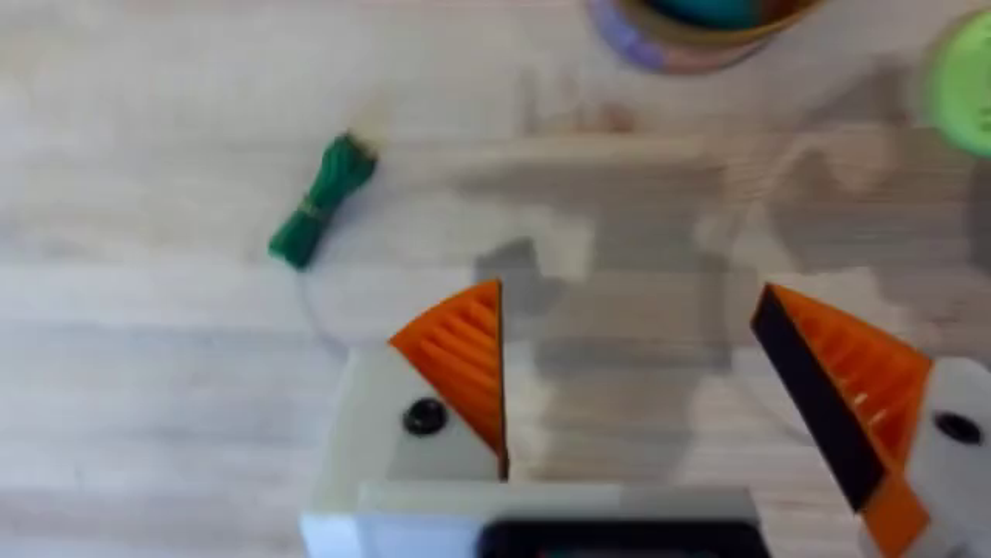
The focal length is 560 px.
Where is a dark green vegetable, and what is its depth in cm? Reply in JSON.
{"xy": [322, 203], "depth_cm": 37.3}
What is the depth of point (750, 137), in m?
0.36
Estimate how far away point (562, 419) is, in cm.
39.2
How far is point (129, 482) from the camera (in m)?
0.43
